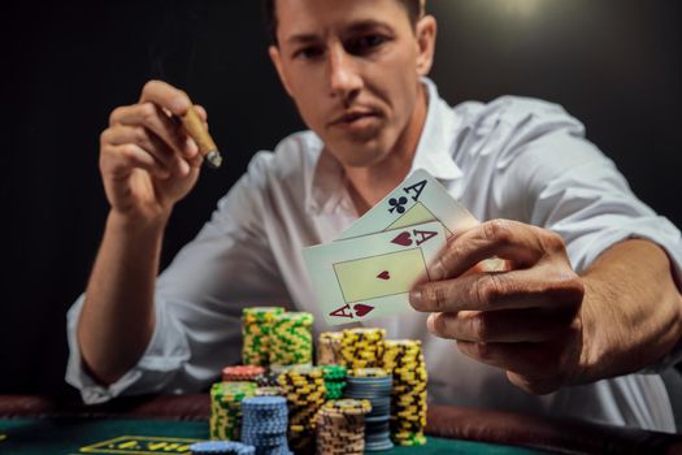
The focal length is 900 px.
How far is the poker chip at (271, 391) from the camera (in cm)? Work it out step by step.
Edge pixels: (255, 391), (282, 391)
Physical span ≈ 2.4 cm
Apparent span = 282 - 255 = 27 px
Distance = focal length * physical span / apparent span = 900 * 2.4 / 27 = 80.0 cm
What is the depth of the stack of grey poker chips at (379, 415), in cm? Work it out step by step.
Edge pixels: (368, 368), (368, 451)
Physical span ≈ 7.4 cm
Apparent span = 451 - 368 = 83 px
Distance = focal length * physical span / apparent span = 900 * 7.4 / 83 = 80.2 cm
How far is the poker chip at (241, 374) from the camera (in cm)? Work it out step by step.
Edge pixels: (221, 373), (264, 373)
Physical span ≈ 4.1 cm
Apparent span = 264 - 221 = 43 px
Distance = focal length * physical span / apparent span = 900 * 4.1 / 43 = 85.8 cm
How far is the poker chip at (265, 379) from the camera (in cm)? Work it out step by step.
Edge pixels: (255, 379), (277, 379)
Physical span ≈ 1.9 cm
Apparent span = 277 - 255 = 22 px
Distance = focal length * physical span / apparent span = 900 * 1.9 / 22 = 77.7 cm
